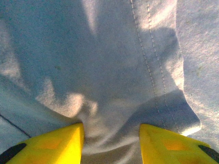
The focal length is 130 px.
**Question:** Vertically, in the gripper's view, how far is the purple t-shirt located at <112, 68> from the jaws' center line in centimetres?
**Answer:** Up: 4.4 cm.

**Question:** Give me the depth of the purple t-shirt located at <112, 68>. (Unit: centimetres)
**Answer:** 7.8 cm.

